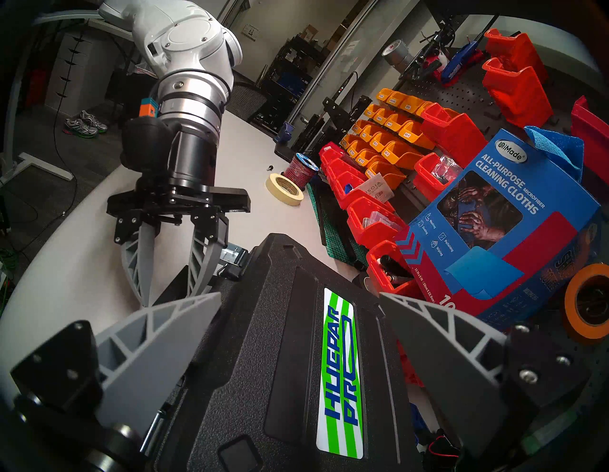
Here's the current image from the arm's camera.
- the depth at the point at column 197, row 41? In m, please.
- Roughly 0.22 m
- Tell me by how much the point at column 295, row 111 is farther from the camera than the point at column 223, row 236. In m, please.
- Roughly 2.07 m
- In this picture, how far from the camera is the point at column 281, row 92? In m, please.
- Roughly 3.99 m
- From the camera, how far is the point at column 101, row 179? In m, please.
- Roughly 1.36 m
